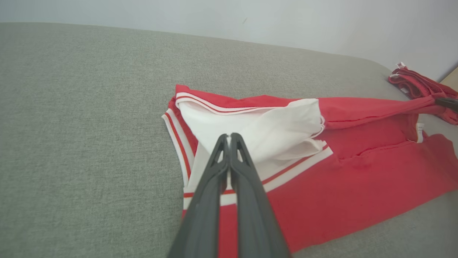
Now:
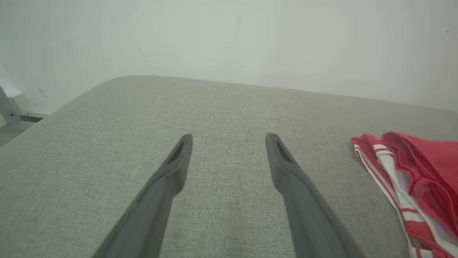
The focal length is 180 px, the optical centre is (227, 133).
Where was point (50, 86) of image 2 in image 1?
out of view
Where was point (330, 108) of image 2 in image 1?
[258, 63]
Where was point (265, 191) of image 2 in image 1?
[169, 186]
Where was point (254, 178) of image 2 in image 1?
[155, 171]
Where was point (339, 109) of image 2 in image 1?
[267, 63]
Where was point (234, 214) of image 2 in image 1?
[125, 227]
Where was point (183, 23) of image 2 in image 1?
out of view
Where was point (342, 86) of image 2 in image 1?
[276, 33]
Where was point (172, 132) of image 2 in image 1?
[33, 117]
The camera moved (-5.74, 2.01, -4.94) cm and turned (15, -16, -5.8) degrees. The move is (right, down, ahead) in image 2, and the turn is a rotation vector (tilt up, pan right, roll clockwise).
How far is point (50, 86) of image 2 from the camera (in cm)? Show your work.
Same point in image 1: out of view, so can't triangulate
Estimated depth ≈ 67.3 cm
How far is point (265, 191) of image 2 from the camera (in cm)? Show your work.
Same point in image 1: (169, 186)
Lens distortion: small
Without the rotation = (169, 186) rotated by (-15, 16, 5.8) degrees = (210, 234)
Shift in x = 210 - 265 = -55 px
Pixels from centre = 210 - 227 = -17 px
Depth = (focal length * move right - pixels from centre * move ahead) / shift = (180 * (-5.74) - (-17) * (-4.94)) / (-55) = (-1033.2 - 83.98) / (-55) = -1117.18 / (-55) = 20.3 cm
